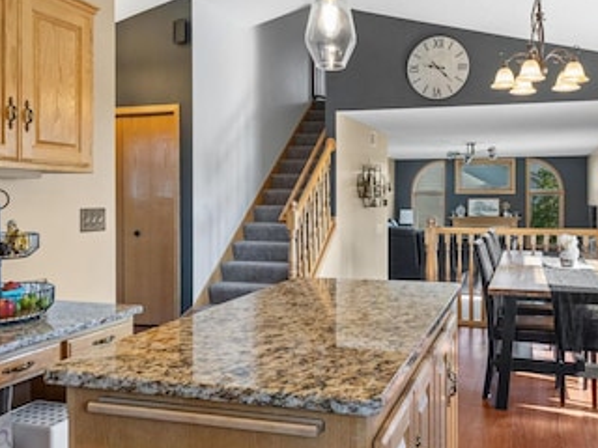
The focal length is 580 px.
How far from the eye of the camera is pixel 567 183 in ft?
36.3

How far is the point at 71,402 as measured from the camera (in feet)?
4.16

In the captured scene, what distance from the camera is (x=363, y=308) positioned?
6.05 ft

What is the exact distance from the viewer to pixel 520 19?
4638 mm

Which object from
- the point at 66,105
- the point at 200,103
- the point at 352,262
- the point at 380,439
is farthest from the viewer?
the point at 352,262

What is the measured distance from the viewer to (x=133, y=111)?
18.0 ft

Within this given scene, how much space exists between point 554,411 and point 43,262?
286cm

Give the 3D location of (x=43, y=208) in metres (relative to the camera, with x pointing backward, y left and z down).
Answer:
(-2.79, 1.13, -0.08)

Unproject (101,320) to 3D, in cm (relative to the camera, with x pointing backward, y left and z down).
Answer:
(-240, 75, 37)

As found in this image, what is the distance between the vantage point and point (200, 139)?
5444 mm

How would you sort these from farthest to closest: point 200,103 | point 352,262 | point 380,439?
point 352,262
point 200,103
point 380,439

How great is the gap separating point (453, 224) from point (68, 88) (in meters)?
9.86

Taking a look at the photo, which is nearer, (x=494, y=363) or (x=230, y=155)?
(x=494, y=363)

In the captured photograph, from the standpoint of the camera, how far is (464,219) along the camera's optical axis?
11470 mm

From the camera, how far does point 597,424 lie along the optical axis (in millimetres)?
3088

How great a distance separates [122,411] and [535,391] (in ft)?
10.5

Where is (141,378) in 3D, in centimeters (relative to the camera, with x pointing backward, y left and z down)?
(-119, 30, 30)

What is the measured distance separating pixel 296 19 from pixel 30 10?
5.47m

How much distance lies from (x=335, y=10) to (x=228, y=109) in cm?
429

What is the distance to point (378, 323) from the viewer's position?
63.6 inches

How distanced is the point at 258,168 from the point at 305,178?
88 cm

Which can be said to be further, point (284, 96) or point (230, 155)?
point (284, 96)

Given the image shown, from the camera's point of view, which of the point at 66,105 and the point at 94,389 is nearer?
the point at 94,389
